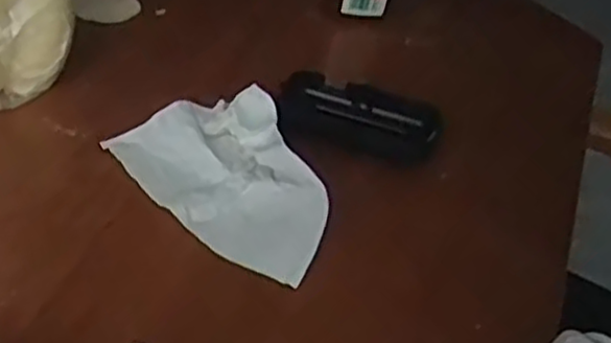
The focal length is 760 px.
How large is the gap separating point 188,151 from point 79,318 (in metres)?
0.145

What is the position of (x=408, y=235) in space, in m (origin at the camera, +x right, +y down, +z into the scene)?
(0.060, 0.038, 0.457)

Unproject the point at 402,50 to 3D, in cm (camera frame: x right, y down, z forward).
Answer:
(8.2, -10.3, 66.3)

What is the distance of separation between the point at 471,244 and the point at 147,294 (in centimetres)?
19.1

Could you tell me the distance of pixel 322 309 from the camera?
415 mm

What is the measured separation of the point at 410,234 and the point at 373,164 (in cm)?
6.5

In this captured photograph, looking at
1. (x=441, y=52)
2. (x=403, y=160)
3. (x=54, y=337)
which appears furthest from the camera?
(x=441, y=52)

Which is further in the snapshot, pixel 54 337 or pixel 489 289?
pixel 489 289

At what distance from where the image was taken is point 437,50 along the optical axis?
642 mm

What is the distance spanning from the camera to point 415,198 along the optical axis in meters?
0.476

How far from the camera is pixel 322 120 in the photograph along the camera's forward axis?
21.61 inches

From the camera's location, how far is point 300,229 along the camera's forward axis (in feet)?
1.428

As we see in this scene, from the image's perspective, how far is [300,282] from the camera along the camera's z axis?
1.381ft

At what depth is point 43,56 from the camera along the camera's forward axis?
0.494 metres

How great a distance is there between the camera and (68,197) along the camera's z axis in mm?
446

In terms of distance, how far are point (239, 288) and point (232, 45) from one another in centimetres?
36.0

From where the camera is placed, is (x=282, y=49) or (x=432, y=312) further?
(x=282, y=49)

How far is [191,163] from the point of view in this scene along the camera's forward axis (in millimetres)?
485

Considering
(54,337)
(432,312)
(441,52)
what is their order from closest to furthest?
(54,337)
(432,312)
(441,52)

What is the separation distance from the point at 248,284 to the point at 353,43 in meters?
0.326

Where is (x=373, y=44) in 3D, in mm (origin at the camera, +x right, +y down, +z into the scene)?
(58, -111, 673)

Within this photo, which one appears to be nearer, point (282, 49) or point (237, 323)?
point (237, 323)

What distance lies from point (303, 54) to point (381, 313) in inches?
12.93
